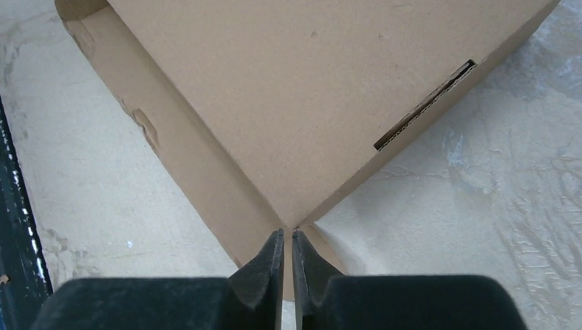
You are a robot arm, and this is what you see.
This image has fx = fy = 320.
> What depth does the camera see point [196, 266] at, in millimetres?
250 millimetres.
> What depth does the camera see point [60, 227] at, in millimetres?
293 millimetres.
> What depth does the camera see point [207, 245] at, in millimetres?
249 millimetres.
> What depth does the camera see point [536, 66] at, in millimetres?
196 millimetres.
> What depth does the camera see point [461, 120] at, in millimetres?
205 millimetres.
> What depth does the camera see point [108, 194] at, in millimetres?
280 millimetres.
